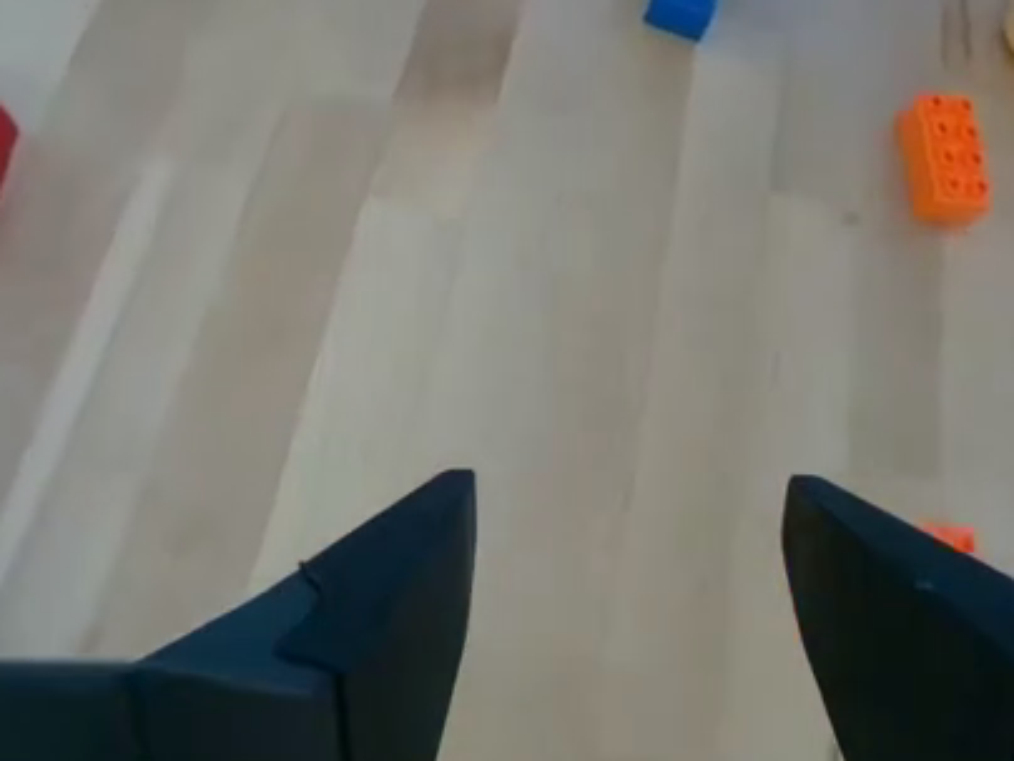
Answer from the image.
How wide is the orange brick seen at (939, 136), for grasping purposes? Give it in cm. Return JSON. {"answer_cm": 3.9}
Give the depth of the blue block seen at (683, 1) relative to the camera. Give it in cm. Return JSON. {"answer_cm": 41.5}
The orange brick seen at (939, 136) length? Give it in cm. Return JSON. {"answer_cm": 6.8}
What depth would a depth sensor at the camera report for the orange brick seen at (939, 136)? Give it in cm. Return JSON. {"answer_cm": 41.1}
